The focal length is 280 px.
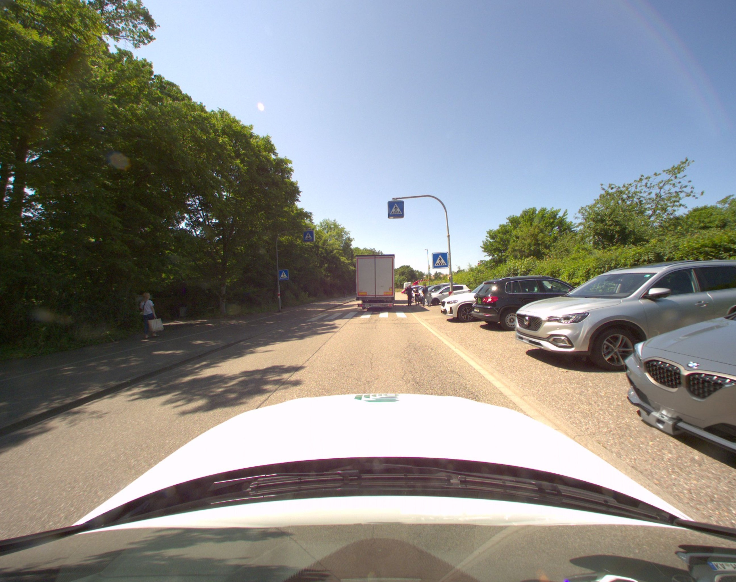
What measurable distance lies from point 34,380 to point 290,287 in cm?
2596

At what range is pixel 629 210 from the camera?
18310mm

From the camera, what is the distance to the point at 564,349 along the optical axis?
4.59m

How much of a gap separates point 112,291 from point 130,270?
1.36 meters

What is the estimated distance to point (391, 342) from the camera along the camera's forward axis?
7.81 m

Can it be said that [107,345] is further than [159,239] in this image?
No

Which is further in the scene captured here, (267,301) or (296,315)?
(267,301)

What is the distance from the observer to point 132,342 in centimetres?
943

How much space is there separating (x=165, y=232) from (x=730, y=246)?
59.3 feet

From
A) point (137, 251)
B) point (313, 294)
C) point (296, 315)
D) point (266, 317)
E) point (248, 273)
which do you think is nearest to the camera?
point (137, 251)

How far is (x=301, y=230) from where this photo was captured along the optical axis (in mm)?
18572

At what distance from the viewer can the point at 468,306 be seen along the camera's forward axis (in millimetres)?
11227

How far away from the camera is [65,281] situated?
30.5 ft

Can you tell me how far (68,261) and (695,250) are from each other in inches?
790

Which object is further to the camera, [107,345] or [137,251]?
[137,251]

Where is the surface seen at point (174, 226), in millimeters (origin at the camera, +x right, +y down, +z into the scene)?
(-8466, -2625, 11749)

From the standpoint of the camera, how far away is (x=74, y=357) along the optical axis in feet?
23.8

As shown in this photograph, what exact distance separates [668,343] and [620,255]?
31.2ft

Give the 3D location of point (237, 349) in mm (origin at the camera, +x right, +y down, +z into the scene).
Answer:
(-3996, 1749, 8100)

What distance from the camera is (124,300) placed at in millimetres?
10838

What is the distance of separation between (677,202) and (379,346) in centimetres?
2265

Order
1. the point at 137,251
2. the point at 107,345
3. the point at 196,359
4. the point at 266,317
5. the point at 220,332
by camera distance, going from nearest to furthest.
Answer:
the point at 196,359
the point at 107,345
the point at 220,332
the point at 137,251
the point at 266,317

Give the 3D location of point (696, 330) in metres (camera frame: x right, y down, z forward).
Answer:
(3.37, 0.42, 2.87)
